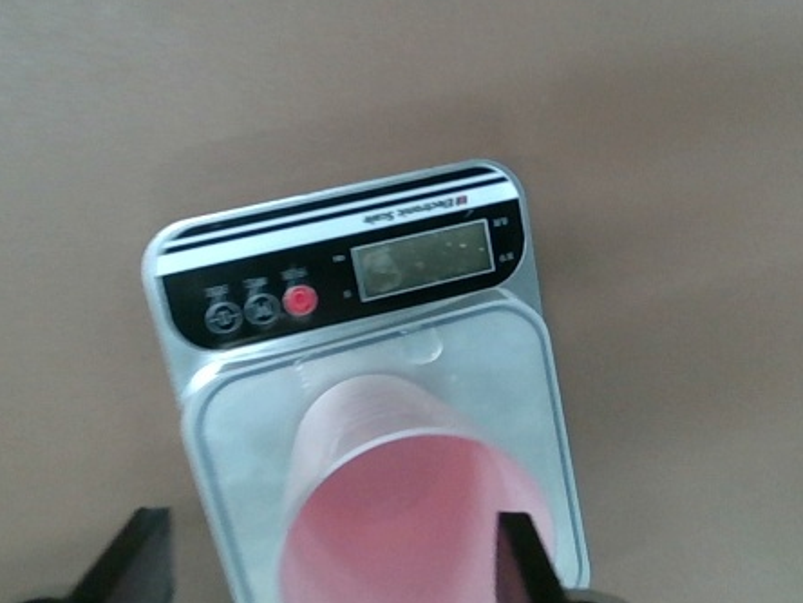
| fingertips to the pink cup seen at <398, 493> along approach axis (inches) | 4.8 |
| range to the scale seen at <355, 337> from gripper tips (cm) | 11.0 |
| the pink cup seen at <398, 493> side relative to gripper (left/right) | right |
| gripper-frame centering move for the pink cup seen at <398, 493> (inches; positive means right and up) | [0.7, -1.5] |
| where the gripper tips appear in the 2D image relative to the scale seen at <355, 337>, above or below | below |
